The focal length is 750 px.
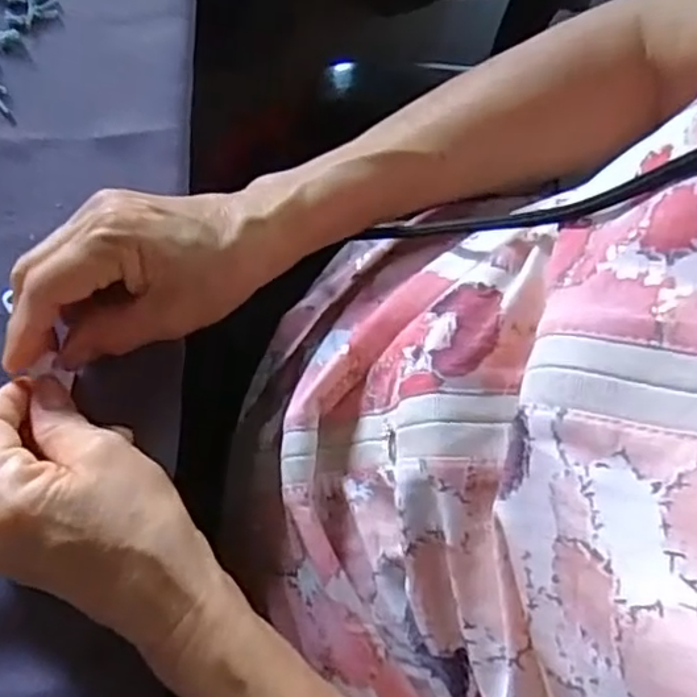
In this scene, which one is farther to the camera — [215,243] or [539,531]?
[215,243]

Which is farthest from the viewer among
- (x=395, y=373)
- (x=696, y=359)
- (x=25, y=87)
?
(x=25, y=87)

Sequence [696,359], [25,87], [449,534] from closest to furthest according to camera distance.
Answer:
1. [696,359]
2. [449,534]
3. [25,87]

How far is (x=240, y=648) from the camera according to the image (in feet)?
0.891

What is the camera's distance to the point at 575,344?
0.221 m

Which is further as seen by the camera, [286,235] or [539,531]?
[286,235]

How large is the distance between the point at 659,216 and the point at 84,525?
0.689ft

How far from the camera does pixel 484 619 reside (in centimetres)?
26.0

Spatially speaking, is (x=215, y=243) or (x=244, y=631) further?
(x=215, y=243)

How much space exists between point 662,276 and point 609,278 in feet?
0.044

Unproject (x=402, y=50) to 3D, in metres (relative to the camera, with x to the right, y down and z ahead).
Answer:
(0.067, -0.390, 0.962)

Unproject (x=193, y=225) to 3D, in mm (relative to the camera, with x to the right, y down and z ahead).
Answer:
(-66, -52, 306)

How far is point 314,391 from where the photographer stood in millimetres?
304

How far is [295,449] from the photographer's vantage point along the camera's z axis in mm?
300

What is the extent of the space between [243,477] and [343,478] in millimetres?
101

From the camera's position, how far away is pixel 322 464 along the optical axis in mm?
320

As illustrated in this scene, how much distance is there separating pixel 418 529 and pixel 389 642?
52 millimetres

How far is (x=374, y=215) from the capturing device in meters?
0.350

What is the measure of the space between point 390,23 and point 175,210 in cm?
73.4

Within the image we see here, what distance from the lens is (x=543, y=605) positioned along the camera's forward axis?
0.220 m

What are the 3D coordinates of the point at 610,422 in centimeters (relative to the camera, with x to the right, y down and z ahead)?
(6.7, 1.8, 21.1)

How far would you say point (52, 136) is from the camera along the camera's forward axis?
36.4 centimetres

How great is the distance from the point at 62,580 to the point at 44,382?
3.32 inches
